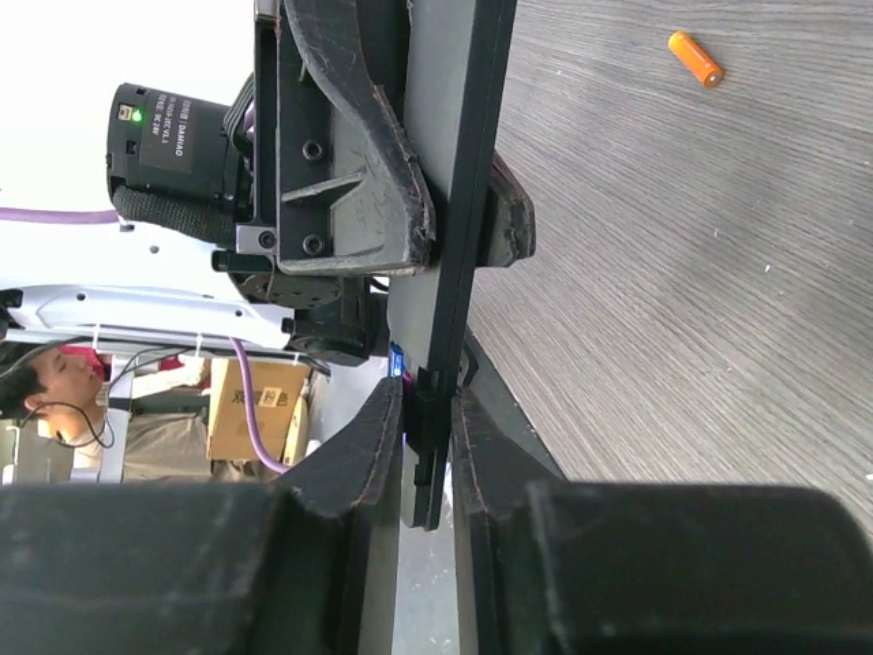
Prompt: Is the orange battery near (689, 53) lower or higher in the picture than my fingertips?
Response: higher

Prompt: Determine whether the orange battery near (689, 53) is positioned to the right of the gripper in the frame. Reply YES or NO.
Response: YES

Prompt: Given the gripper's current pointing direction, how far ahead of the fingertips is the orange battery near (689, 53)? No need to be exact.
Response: 21 centimetres

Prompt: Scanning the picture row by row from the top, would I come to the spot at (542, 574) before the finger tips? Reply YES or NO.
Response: NO

